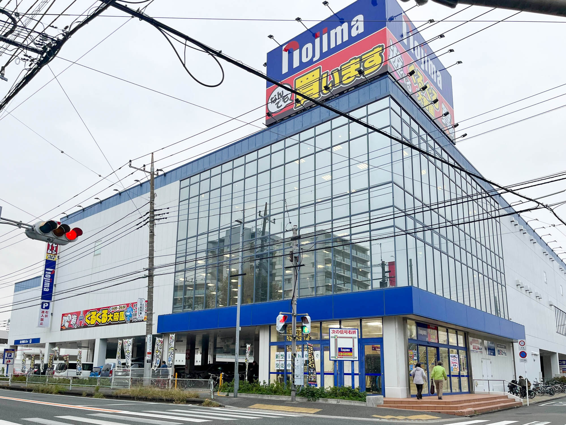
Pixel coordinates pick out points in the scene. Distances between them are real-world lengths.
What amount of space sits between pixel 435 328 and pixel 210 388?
1261cm

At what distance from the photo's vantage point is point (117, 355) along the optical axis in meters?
33.4

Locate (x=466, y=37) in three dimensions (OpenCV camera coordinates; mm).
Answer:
(4331, -4118, 11273)

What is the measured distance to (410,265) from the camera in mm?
24266

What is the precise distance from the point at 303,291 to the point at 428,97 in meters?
16.1

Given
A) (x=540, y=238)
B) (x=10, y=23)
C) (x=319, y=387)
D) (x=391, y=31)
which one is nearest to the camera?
(x=10, y=23)

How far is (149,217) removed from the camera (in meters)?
27.6

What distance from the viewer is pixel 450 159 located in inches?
1300

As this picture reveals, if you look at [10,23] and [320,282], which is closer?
[10,23]

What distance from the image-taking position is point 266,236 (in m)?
30.5

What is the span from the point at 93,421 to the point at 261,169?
2215 cm

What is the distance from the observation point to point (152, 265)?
2639 centimetres

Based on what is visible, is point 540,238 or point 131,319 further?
point 540,238

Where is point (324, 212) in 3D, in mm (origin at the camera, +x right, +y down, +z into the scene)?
(2405, -8, 27516)

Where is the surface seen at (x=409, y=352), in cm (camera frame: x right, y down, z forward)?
(617, 681, 2328)

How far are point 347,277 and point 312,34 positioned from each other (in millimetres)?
17024

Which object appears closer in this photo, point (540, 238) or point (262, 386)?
point (262, 386)

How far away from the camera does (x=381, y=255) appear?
24453 millimetres

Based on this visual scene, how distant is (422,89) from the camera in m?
26.5

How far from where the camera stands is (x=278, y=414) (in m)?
16.4

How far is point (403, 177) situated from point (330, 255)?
586 cm

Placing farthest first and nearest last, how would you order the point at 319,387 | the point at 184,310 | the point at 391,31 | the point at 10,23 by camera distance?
the point at 184,310 → the point at 391,31 → the point at 319,387 → the point at 10,23

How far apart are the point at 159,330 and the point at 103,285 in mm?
11127
